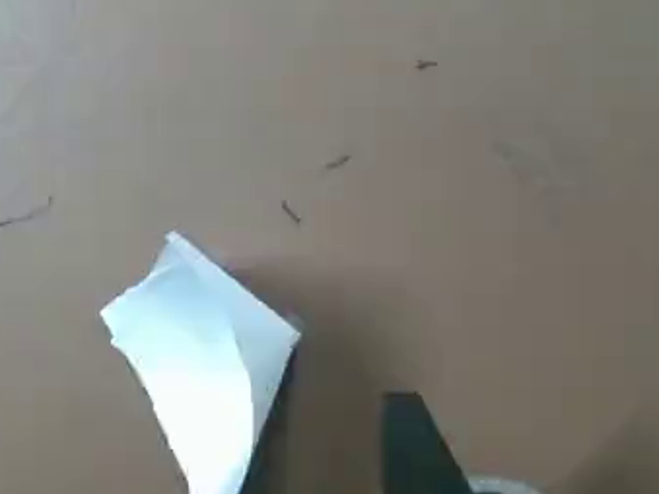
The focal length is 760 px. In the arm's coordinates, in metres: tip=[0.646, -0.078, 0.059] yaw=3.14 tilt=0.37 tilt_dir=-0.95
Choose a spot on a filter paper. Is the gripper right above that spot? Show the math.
Filter paper: pixel (208, 382)
Going straight down, the gripper lands at: (212, 387)
Offset right in the picture ≈ -0.002 m
Offset up in the picture ≈ 0.001 m
Picture right, in the arm's axes = (cos(yaw), sin(yaw)) = (cos(3.14), sin(3.14)) = (-1.000, 0.002)
Picture up, in the arm's axes = (-sin(yaw), cos(yaw)) = (-0.002, -1.000)
Move = offset right × picture right + offset up × picture up = -0.002 × (-1.000, 0.002) + 0.001 × (-0.002, -1.000) = (0.002, -0.001) m
Goal = tip + move = (0.646, -0.078) + (0.002, -0.001) = (0.648, -0.079) m
Distance to move = √(0.002² + (-0.001)²) = 0.002 m
Lined up (within 0.02 m)? 0.002 < 0.02, so yes
